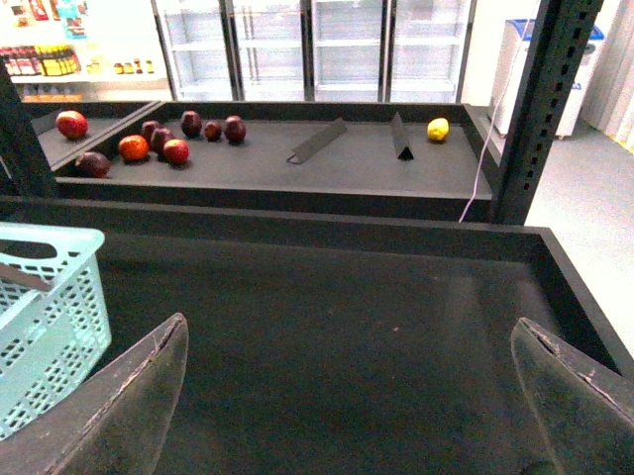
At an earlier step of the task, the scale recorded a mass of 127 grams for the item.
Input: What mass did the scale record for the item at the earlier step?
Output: 127 grams
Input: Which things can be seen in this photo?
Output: The photo shows dark shelves, several red round fruits, a yellow fruit-like item, a pale basket-like container, a glass-fronted cabinet and bottle-like items in the background.
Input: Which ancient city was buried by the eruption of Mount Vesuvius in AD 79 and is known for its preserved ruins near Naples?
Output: Pompeii
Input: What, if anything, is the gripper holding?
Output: Nothing
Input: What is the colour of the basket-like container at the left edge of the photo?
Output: The container is a pale blue-green colour.
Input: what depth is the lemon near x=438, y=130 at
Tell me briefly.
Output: It's 50.9 inches away.
